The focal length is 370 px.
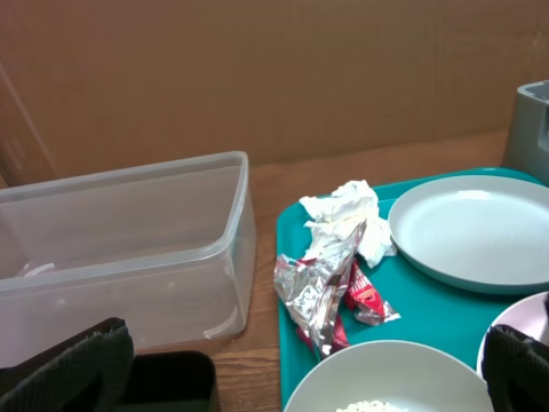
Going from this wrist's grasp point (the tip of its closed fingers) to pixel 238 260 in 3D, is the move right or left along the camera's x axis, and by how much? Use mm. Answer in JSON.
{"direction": "left", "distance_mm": 36}

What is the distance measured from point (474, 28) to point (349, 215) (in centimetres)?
36.8

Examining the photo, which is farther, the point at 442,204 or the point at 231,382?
the point at 442,204

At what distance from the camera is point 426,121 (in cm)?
57.5

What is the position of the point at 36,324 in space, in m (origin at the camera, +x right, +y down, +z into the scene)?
(-0.183, 0.091, 0.302)

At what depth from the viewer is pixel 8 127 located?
0.66 m

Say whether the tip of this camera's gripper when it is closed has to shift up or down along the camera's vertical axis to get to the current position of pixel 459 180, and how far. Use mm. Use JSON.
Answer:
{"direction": "up", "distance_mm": 64}

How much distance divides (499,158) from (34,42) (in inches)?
27.66

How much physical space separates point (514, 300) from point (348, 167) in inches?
12.63

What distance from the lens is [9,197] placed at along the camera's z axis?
439 mm

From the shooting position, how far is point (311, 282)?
0.940 ft

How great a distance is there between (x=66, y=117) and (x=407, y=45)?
55.3cm

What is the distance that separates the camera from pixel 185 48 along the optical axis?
56.2 cm

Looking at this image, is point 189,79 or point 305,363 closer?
point 305,363

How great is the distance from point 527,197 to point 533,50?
11.08 inches

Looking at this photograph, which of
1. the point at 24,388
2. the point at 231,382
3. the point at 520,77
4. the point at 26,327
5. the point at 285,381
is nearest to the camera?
the point at 24,388

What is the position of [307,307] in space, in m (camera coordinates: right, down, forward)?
(0.025, 0.075, 0.275)

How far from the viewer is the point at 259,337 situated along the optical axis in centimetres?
31.0

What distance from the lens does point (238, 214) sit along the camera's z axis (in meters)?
0.29

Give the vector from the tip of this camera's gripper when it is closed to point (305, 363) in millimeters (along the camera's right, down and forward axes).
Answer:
(15, 80, 173)

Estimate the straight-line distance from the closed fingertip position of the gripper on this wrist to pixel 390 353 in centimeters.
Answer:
14.8

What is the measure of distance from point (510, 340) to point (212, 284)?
0.22 m

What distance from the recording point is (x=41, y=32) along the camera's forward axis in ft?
1.90

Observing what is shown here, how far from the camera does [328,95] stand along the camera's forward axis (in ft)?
1.87

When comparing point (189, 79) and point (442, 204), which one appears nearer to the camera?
point (442, 204)

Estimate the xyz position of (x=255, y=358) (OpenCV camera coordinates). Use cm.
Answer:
(-1.4, 11.9, 29.1)

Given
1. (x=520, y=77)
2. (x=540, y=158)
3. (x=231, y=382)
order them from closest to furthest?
(x=231, y=382)
(x=540, y=158)
(x=520, y=77)
